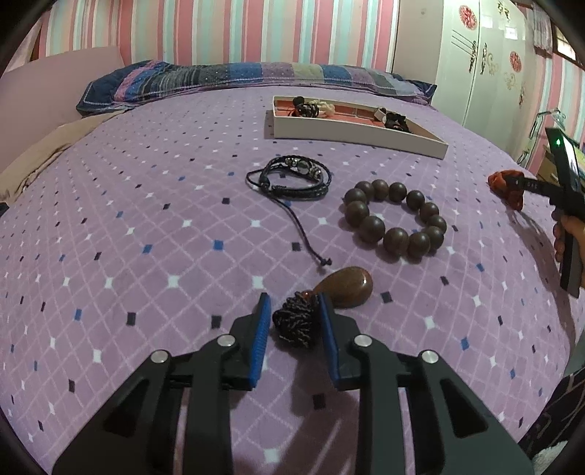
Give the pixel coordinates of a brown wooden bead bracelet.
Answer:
(395, 219)

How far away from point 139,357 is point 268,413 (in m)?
0.074

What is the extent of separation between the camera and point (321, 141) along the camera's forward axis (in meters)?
0.312

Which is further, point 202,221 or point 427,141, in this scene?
point 427,141

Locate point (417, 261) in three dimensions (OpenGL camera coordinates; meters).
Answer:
(0.092, -0.016, -0.150)

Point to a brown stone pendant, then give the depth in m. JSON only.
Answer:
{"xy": [347, 287], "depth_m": 0.127}

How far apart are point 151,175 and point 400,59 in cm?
204.5

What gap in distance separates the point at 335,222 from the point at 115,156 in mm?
378

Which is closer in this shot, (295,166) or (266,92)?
(295,166)

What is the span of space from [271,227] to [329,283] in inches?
2.46

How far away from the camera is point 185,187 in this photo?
19.5cm

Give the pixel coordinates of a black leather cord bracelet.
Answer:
(293,177)

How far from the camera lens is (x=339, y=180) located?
0.741 feet

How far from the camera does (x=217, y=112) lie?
467 millimetres

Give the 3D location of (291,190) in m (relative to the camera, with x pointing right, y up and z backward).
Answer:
(-0.002, 0.043, -0.193)

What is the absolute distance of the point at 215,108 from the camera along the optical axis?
51.6cm

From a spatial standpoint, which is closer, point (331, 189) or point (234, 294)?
point (234, 294)

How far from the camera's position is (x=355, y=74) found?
3.280ft

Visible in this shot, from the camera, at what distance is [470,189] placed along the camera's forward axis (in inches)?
10.02

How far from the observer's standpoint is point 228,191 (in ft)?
0.633
